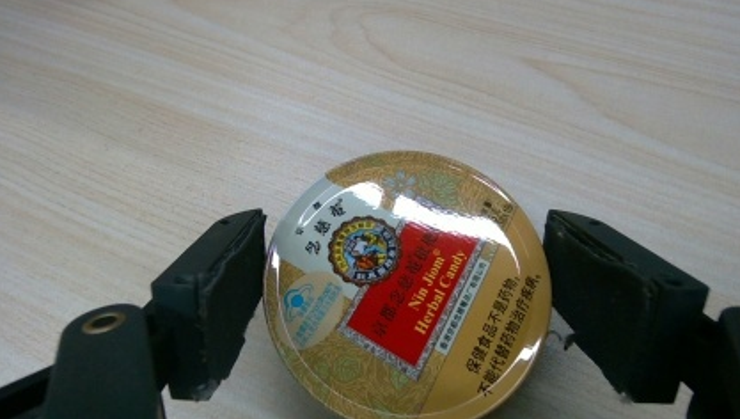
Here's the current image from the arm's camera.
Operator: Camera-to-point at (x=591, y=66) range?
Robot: 5.9 inches
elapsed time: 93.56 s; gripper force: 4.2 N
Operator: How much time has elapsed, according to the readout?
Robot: 93.56 s
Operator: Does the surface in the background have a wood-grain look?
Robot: Yes, it does.
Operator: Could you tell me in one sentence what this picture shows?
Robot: A round, mostly gold tin of Nin Jiom Herbal Candy sits between two black gripper fingers above a pale wood-grain surface.
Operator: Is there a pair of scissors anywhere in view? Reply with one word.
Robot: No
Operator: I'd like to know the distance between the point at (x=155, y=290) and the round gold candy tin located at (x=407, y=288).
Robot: 2.1 inches
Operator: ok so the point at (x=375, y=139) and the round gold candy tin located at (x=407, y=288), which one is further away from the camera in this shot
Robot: the point at (x=375, y=139)
